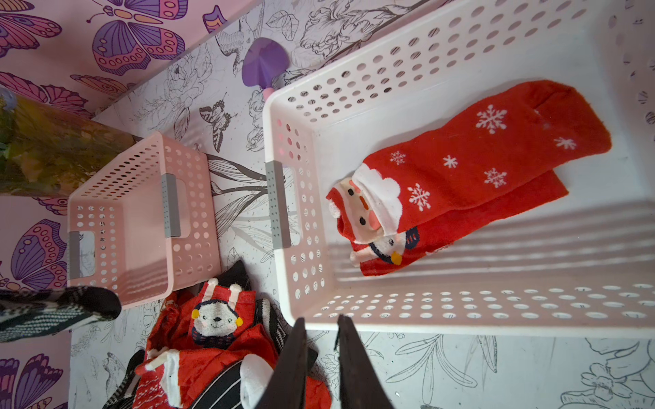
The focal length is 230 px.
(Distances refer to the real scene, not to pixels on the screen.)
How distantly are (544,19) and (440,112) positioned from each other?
0.092 meters

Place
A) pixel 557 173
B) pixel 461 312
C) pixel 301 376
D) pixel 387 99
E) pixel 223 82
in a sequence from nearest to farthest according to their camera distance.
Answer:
pixel 301 376, pixel 461 312, pixel 557 173, pixel 387 99, pixel 223 82

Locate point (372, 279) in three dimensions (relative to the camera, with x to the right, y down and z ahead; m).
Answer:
(0.055, 0.080, 0.251)

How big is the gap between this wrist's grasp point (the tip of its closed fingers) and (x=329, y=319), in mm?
104

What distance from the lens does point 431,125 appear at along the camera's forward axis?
0.784 feet

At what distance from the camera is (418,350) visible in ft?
0.752

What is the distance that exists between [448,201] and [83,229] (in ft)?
1.974

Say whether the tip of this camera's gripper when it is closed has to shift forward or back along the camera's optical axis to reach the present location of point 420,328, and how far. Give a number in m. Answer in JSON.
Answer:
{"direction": "forward", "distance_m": 0.059}

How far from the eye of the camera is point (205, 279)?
323mm

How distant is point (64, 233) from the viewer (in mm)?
633

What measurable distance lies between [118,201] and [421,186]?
0.581 metres

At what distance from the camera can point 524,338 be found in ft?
0.641

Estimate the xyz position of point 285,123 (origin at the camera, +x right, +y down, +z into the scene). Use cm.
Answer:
(-3.9, -7.8, 25.1)

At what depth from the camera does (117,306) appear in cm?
22.5

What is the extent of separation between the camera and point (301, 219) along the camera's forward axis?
24.4cm

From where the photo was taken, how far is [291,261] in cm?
21.7

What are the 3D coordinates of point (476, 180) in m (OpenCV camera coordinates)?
(0.131, -0.016, 0.194)

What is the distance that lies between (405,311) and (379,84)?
197 millimetres

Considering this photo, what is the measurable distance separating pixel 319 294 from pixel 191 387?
0.194 m

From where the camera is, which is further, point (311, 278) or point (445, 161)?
point (311, 278)

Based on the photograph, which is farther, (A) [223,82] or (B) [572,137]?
(A) [223,82]

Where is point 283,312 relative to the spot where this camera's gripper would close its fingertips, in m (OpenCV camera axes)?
(-0.034, 0.041, 0.108)

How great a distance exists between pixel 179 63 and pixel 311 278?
1.571 ft

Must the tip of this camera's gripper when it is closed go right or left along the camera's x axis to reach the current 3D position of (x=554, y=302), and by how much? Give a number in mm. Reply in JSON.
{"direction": "right", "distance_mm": 155}

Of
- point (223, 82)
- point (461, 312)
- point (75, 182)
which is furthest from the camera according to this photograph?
point (75, 182)

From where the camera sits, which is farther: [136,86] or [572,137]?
[136,86]

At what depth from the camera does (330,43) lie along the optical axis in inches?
12.08
